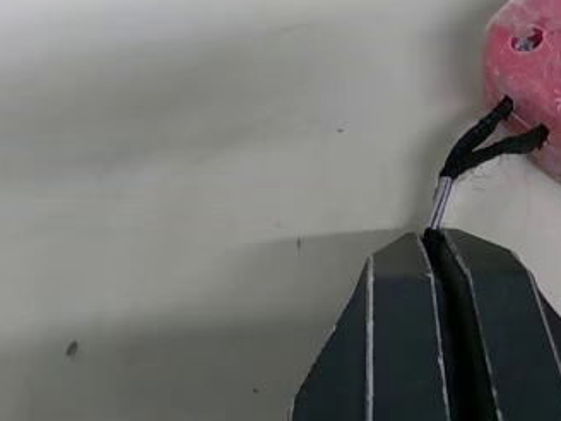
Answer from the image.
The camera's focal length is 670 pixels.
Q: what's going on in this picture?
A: a dark gripper is at the end of a black cord that's looped through a pink object, over a pale surface with some dark specks on it.
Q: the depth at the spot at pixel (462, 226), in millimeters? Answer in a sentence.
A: The spot at pixel (462, 226) sits 105 mm from the camera.
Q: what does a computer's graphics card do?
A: it handles drawing the images that get shown on the screen.
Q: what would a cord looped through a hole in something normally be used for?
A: it's normally used for hanging the thing up or carrying it.
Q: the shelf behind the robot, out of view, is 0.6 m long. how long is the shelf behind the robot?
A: the shelf is 0.6 m long.
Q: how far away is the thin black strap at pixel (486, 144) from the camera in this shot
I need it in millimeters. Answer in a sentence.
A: From the viewpoint of this photo, the thin black strap at pixel (486, 144) is 108 mm away.
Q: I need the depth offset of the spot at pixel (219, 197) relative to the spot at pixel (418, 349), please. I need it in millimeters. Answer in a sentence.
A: Relative to the camera, the spot at pixel (219, 197) is deeper than the spot at pixel (418, 349) by 51 mm.
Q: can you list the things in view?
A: there's a pink object with holes, a black cord looped through it, dark gripper fingers and a pale surface with a few dark specks.
